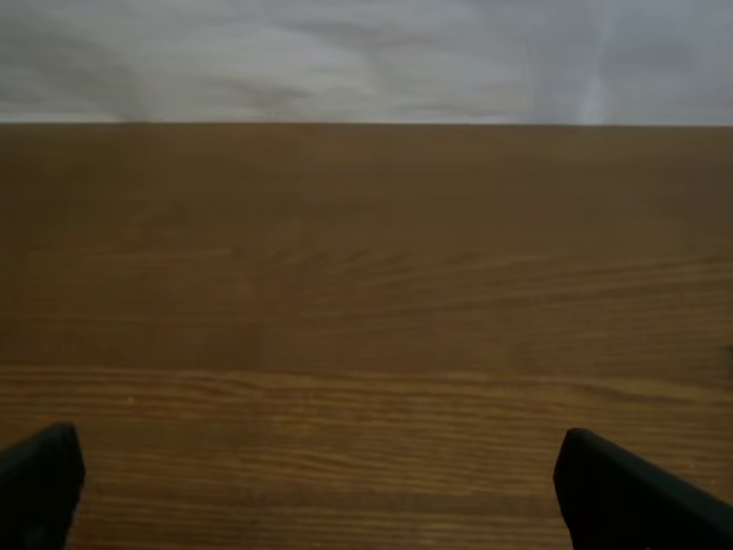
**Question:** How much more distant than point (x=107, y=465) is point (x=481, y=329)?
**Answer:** 93 millimetres.

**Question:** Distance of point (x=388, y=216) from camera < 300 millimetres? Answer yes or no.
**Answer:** No.

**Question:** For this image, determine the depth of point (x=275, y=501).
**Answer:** 229 millimetres.

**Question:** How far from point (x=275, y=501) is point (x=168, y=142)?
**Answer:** 441 millimetres.

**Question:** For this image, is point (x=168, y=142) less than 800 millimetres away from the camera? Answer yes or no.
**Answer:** Yes.

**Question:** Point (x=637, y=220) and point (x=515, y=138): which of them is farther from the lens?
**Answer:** Point (x=515, y=138).

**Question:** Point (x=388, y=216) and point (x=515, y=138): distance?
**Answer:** 227 millimetres.

